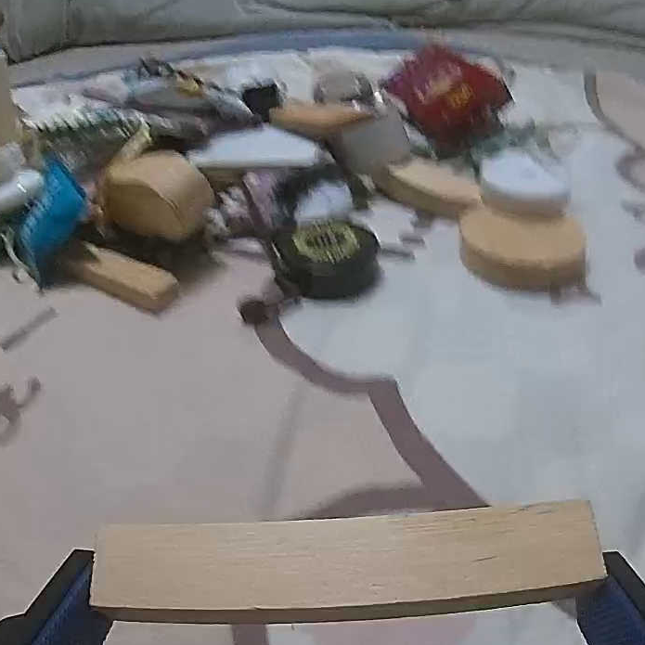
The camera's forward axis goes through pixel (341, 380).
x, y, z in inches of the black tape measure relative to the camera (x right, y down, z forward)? (-0.3, -2.6, 10.3)
